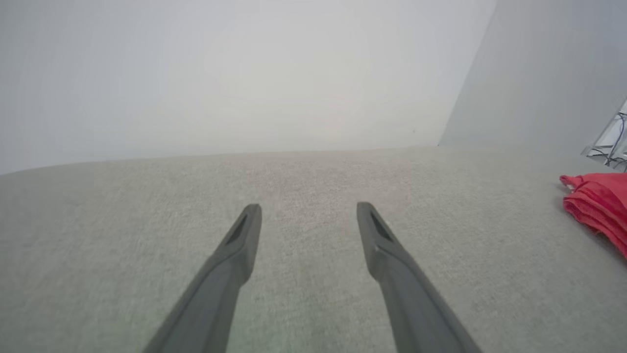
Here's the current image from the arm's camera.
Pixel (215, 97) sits forty-four centimetres from the camera.
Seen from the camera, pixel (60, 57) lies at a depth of thirty-four centimetres.
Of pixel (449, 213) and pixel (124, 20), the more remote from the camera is pixel (124, 20).
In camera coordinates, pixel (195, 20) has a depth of thirty-eight centimetres.
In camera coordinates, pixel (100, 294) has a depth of fourteen centimetres.
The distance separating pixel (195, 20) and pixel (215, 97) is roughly twelve centimetres.
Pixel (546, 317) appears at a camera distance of fifteen centimetres.
